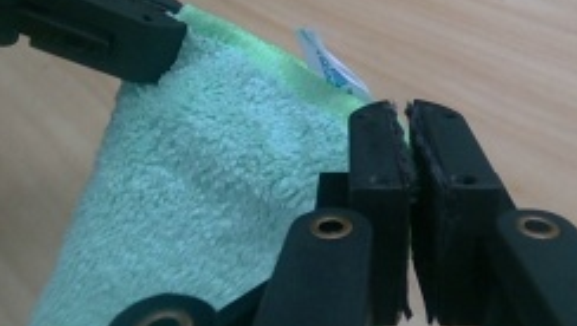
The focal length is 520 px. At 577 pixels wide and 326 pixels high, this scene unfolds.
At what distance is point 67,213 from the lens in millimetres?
266

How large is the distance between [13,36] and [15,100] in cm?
20.5

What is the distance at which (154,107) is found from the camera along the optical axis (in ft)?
0.502

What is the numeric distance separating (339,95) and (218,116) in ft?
0.115

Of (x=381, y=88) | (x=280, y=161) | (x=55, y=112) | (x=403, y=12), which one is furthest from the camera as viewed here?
(x=403, y=12)

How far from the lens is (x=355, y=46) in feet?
1.074

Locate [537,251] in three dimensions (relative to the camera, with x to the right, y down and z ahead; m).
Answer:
(0.031, 0.011, 0.061)

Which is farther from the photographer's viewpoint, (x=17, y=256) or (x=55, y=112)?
(x=55, y=112)

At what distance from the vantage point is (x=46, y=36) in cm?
15.2

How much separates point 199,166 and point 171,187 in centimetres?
1.0

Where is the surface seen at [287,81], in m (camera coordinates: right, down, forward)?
(0.000, -0.020, 0.126)

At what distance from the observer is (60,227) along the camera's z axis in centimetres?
26.0

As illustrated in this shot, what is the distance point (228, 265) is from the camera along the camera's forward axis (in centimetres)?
11.4

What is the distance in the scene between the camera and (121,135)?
0.509 feet

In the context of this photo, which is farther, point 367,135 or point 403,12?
point 403,12

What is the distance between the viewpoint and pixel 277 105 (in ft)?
0.404

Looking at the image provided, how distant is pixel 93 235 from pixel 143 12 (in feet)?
0.209

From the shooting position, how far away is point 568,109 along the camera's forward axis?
0.861 ft

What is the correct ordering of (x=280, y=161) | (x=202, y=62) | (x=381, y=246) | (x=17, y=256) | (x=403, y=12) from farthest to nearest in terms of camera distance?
1. (x=403, y=12)
2. (x=17, y=256)
3. (x=202, y=62)
4. (x=280, y=161)
5. (x=381, y=246)

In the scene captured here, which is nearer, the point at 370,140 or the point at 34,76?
the point at 370,140

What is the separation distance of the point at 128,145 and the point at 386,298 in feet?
0.316

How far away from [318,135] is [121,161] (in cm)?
6.4

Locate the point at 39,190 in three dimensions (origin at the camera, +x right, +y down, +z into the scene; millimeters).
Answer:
(-124, 13, 279)
